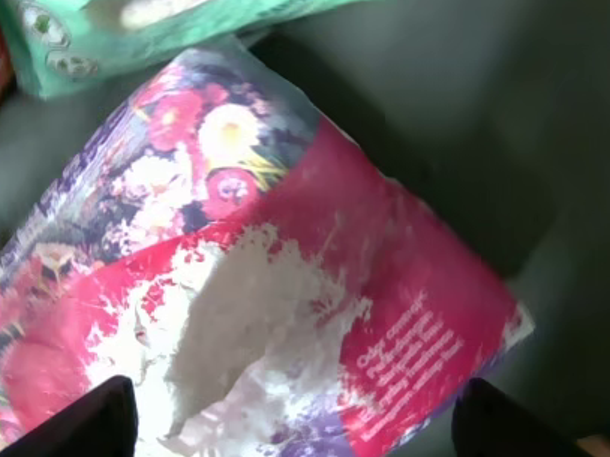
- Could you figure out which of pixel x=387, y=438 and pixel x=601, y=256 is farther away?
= pixel x=601, y=256
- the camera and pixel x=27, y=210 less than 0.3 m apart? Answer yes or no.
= yes
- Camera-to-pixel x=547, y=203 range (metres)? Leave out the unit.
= 0.177
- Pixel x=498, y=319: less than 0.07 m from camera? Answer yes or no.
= no
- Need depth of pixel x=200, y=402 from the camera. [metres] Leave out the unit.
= 0.125
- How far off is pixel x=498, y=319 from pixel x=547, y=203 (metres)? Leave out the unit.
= 0.064
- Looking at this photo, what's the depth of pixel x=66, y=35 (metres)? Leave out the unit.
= 0.127
